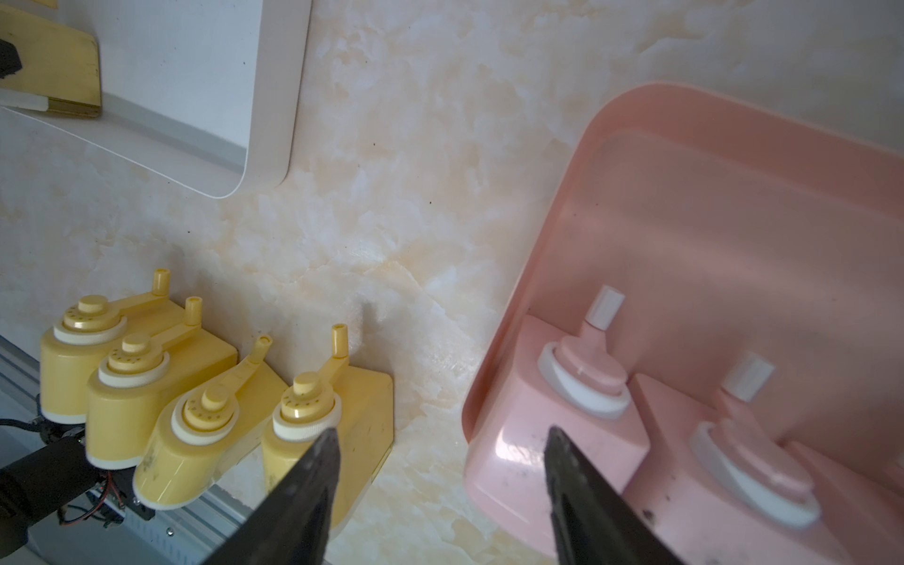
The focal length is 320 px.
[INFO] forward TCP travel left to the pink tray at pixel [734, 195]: 8.8 cm.
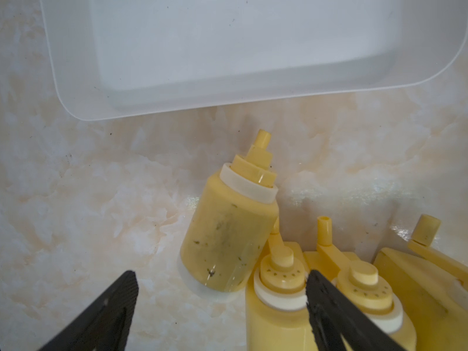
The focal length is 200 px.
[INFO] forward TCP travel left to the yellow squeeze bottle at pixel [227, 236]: 1.3 cm.
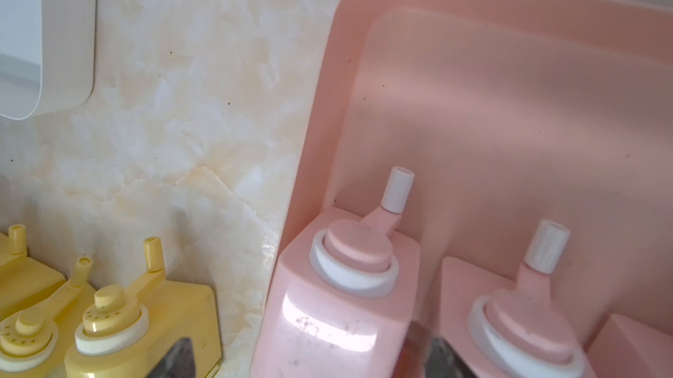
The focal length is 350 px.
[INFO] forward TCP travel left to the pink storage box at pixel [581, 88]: 9.1 cm.
